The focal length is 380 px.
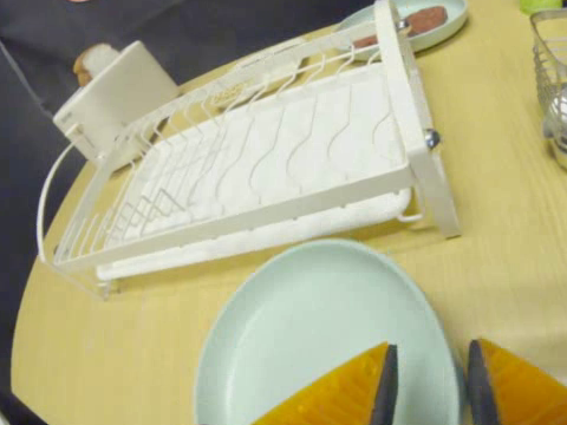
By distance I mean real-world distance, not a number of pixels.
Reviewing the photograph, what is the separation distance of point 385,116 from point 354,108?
0.150 feet

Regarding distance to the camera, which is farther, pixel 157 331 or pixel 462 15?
pixel 462 15

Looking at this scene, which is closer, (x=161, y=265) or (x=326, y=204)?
(x=326, y=204)

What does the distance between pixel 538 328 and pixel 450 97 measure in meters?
0.27

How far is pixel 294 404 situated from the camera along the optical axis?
0.344ft

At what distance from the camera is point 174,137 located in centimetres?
54.4

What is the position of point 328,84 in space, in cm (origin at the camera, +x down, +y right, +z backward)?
(-16.8, 4.4, -41.6)

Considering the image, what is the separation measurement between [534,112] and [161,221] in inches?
15.68

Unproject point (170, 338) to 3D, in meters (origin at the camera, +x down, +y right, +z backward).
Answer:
(0.126, -0.113, -0.320)

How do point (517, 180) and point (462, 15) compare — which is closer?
point (517, 180)

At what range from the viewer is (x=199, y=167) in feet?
1.46

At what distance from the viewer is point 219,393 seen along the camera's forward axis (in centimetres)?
23.1

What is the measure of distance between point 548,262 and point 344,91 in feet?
1.00

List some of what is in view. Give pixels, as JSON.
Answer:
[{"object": "plate", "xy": [307, 329]}]

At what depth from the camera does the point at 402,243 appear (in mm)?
248

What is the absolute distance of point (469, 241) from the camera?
0.735 ft

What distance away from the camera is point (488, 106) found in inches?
11.71

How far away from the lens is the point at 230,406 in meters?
0.23
